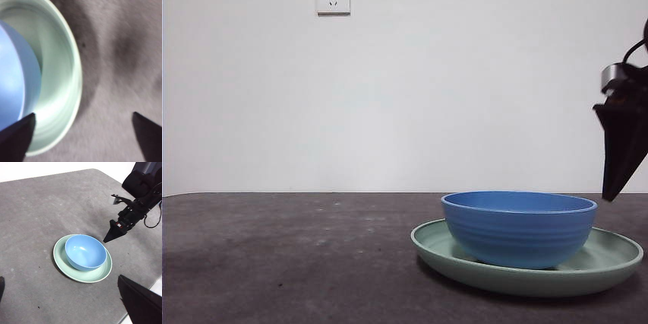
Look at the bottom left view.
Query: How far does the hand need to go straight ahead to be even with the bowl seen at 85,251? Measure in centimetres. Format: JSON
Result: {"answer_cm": 39.0}
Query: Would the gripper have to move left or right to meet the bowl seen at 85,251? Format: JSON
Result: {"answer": "right"}
